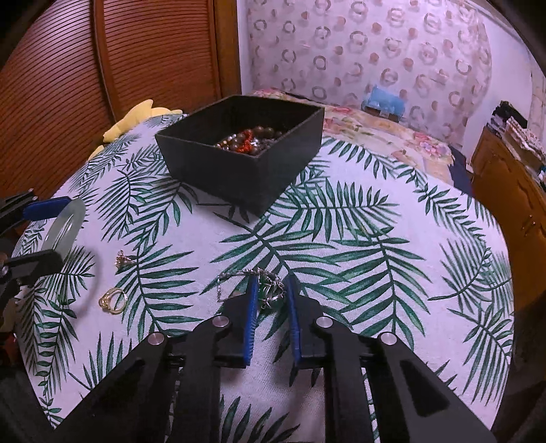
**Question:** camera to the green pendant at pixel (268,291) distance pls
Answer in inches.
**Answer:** 5.1 in

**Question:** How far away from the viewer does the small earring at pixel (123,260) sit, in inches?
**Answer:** 5.8 in

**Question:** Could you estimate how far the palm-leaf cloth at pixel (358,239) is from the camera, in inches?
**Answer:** 6.1 in

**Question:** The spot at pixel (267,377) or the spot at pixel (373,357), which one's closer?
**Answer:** the spot at pixel (373,357)

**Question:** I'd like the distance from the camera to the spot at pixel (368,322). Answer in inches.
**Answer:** 4.5 in

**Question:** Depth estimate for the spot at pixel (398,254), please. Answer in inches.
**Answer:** 5.6 in

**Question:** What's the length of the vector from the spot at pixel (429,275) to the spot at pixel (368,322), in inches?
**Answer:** 2.7 in

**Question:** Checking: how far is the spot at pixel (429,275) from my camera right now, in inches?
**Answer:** 5.1 in

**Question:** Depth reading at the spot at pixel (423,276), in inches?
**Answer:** 5.1 in

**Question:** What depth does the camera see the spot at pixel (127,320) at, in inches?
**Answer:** 4.6 in

